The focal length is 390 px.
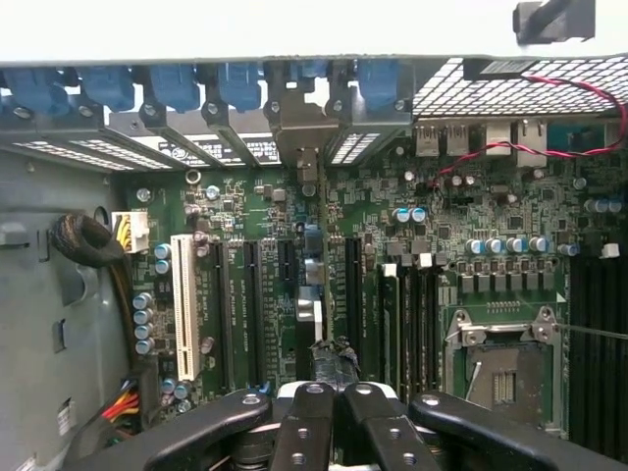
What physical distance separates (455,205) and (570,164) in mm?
79

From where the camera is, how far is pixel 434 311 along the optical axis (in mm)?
239

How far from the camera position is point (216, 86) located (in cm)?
12.1

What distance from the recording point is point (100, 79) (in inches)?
4.37

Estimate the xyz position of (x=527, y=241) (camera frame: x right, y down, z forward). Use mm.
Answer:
(135, 1, 242)

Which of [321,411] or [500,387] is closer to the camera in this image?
[321,411]

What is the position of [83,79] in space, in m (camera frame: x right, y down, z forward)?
(-0.066, -0.046, 0.111)

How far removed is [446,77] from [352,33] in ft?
0.240

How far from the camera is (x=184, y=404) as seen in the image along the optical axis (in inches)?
9.42

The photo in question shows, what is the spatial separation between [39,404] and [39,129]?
0.116 meters

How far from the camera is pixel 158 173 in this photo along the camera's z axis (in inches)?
9.17

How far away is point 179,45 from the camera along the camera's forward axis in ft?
0.278

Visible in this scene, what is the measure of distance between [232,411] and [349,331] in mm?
151

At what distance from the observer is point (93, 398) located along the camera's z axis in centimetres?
20.2

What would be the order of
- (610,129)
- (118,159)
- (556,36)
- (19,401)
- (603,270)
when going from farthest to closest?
(603,270), (610,129), (118,159), (19,401), (556,36)

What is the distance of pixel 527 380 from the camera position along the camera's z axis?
24.6cm

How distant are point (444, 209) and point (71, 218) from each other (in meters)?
0.203

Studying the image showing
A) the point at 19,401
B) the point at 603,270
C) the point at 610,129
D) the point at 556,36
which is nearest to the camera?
the point at 556,36

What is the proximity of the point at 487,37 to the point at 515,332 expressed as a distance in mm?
207

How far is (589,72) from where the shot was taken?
0.463ft

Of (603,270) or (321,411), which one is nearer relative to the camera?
(321,411)

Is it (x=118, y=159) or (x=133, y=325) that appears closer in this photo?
(x=118, y=159)

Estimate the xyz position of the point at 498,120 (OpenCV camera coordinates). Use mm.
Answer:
(99, -64, 205)
